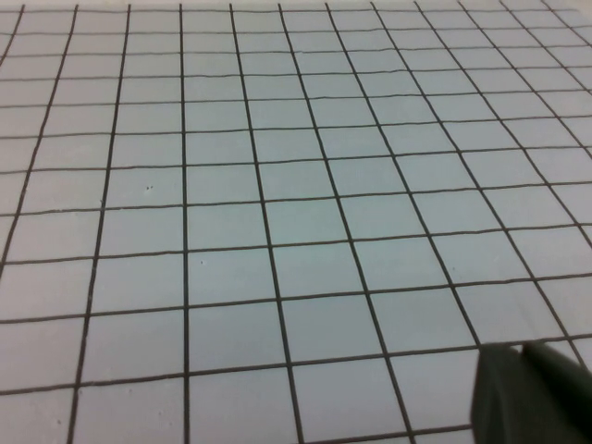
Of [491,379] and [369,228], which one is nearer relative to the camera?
[491,379]

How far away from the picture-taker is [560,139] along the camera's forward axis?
0.465 meters

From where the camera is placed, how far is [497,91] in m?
0.513

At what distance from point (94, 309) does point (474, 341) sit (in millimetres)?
208

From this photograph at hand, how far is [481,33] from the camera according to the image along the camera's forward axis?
597 mm

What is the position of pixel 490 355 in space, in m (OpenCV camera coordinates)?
(0.038, 0.023, 0.109)

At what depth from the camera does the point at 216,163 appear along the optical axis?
40.5cm

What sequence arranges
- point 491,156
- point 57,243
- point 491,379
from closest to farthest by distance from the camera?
point 491,379 < point 57,243 < point 491,156

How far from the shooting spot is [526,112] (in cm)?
49.0

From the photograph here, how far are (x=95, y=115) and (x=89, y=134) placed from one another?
2.6cm

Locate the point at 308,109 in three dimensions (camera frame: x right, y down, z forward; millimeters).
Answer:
(12, -104, 466)

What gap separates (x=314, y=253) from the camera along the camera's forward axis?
0.349 m

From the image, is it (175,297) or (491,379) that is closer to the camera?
(491,379)

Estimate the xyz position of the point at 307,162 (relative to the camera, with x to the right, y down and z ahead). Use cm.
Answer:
(1.0, -5.3, 41.5)

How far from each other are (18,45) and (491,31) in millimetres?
468

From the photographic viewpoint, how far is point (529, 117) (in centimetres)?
48.4

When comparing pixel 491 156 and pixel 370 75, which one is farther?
pixel 370 75

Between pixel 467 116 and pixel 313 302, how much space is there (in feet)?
0.824

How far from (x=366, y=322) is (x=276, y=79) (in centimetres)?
26.8

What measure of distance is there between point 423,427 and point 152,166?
0.248 meters

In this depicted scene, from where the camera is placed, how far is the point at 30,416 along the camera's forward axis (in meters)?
0.260

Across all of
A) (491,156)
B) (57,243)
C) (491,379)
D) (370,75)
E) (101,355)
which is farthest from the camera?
(370,75)

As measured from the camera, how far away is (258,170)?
0.403 meters
